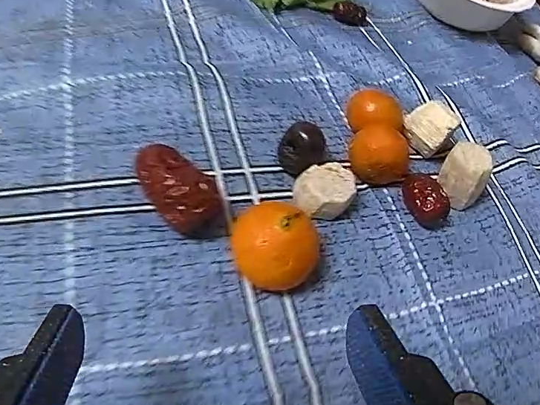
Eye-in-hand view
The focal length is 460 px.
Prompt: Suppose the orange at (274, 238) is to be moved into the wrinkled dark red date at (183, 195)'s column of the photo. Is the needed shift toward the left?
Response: yes

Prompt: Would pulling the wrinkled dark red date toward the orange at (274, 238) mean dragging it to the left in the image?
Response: no

